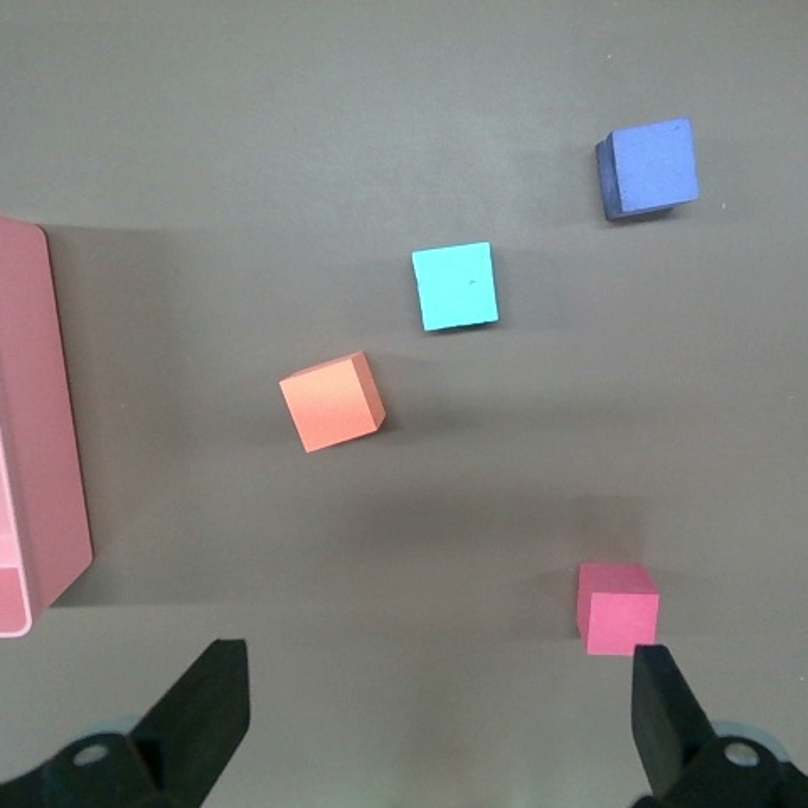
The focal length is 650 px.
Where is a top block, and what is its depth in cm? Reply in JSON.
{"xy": [645, 160], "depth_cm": 47.5}
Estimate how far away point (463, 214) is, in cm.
53.9
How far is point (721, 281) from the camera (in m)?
0.555
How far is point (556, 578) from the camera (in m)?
0.610
